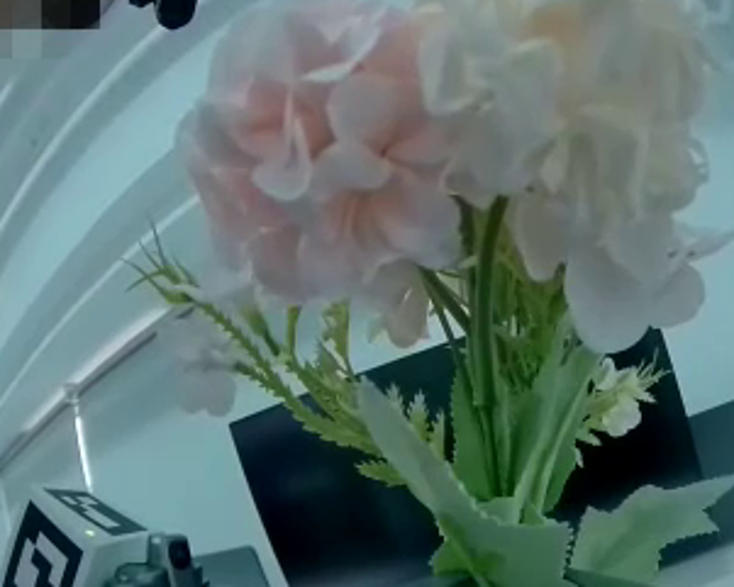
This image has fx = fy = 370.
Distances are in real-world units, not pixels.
Question: Distance of the point at (723, 417) relative to the point at (213, 556)? Round it.
Answer: The distance is about 102 cm.

Question: I'm wondering how far the point at (354, 498) is from the point at (710, 330). Round it.
Answer: Around 63 cm, point to point.

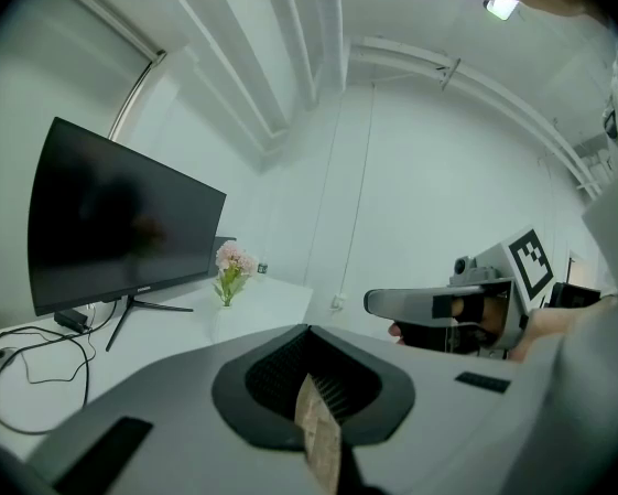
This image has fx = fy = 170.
Question: Distance of the point at (250, 259) relative to the point at (333, 138)? Round it.
Answer: The distance is about 135 cm.

Question: I'm wondering how far the point at (366, 161) is from the point at (313, 104). Round it.
Answer: Around 61 cm, point to point.

